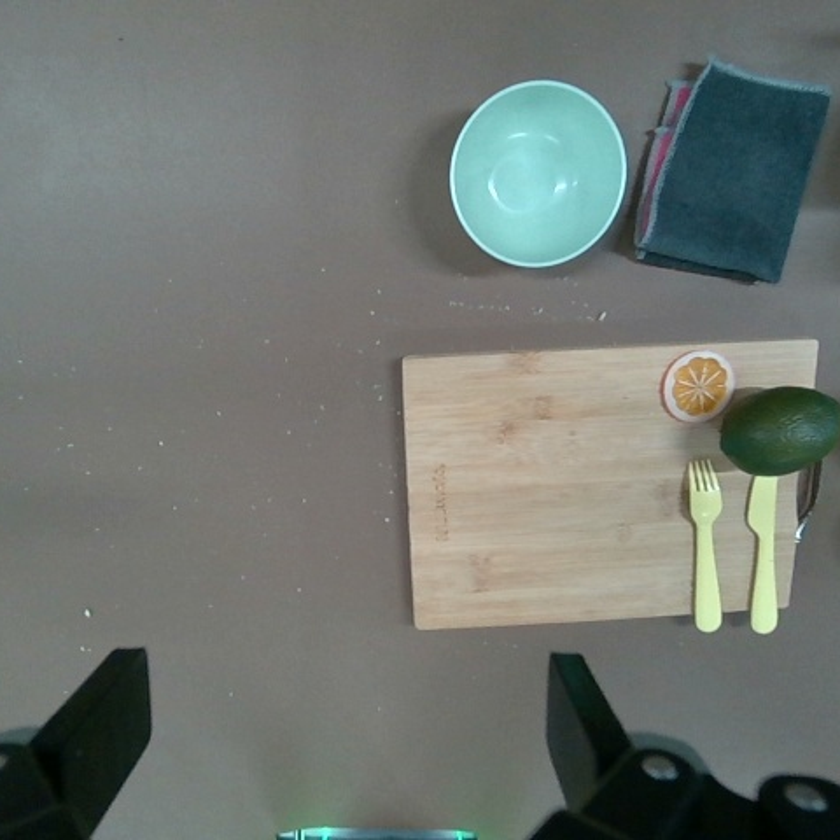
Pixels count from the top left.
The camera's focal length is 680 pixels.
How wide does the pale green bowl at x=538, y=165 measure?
I'd estimate 12.0 centimetres.
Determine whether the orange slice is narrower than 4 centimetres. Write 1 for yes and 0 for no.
0
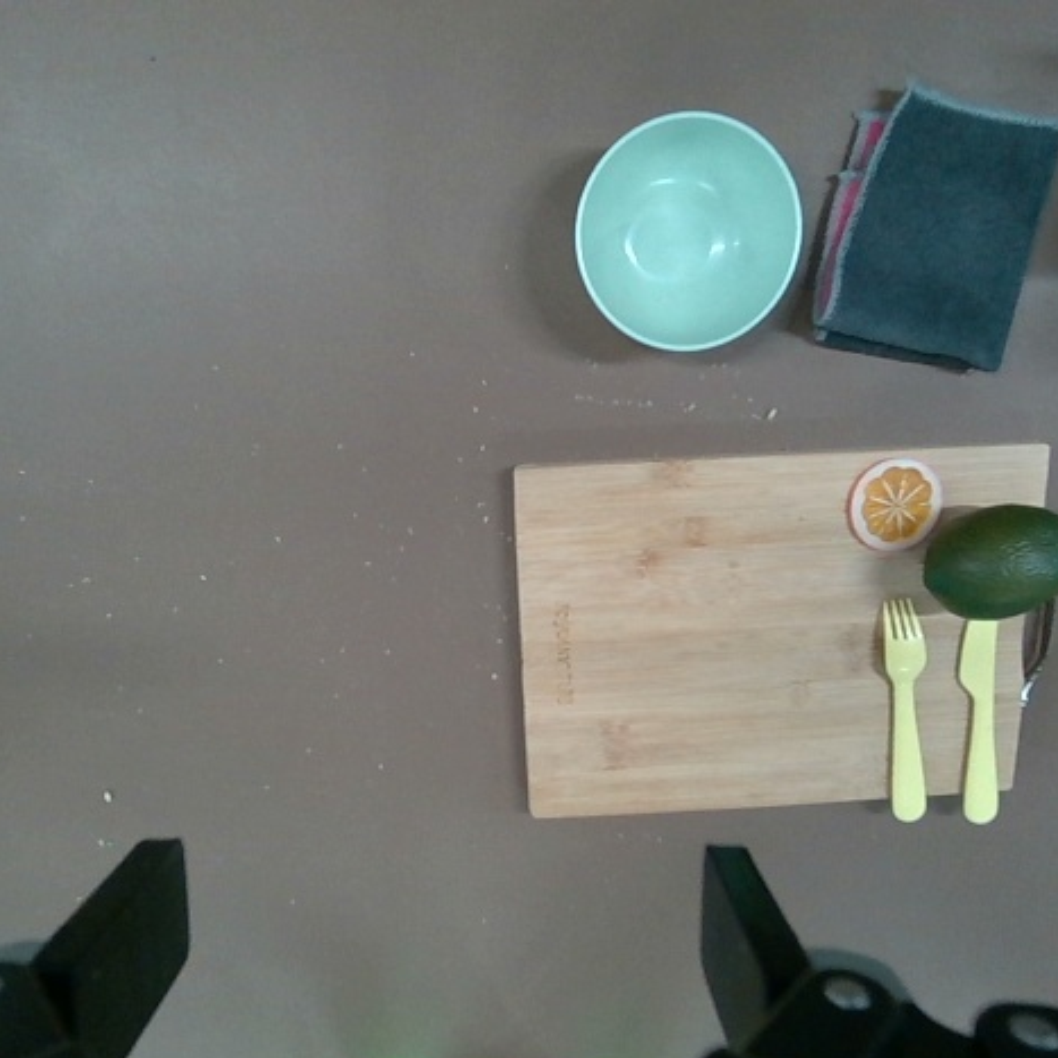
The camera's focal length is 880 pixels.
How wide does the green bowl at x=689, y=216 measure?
I'd estimate 12.0 centimetres.
